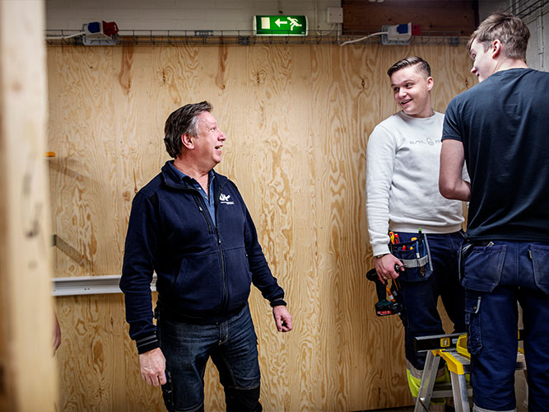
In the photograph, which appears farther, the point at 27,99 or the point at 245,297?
the point at 245,297

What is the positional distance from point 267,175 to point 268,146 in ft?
0.55

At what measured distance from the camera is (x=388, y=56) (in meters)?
2.41

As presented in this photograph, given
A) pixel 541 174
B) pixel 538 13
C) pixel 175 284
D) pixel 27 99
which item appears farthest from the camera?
pixel 538 13

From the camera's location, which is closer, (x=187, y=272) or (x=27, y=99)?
(x=27, y=99)

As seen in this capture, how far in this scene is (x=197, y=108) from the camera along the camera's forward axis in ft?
5.81

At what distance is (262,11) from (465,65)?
126 centimetres

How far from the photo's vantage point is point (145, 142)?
2.31 metres

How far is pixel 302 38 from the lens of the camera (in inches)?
93.1

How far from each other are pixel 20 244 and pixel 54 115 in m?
2.04

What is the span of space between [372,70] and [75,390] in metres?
2.53

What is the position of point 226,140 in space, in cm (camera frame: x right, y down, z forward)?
(-27, -37, 233)

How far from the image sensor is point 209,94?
7.67 feet

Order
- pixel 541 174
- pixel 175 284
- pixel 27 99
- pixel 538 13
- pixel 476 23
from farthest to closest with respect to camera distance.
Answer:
pixel 476 23, pixel 538 13, pixel 175 284, pixel 541 174, pixel 27 99

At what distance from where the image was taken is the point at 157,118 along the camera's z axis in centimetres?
231

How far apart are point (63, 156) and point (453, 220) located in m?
2.08

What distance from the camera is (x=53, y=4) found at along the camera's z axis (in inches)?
90.3

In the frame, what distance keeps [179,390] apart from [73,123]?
61.4 inches

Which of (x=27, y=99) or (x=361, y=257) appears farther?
(x=361, y=257)

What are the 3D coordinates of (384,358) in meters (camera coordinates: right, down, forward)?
(0.67, 0.93, 2.45)

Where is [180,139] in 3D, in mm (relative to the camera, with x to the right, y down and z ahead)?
(-393, -278, 1716)

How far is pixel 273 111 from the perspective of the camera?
7.77 ft

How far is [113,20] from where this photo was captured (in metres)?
2.33
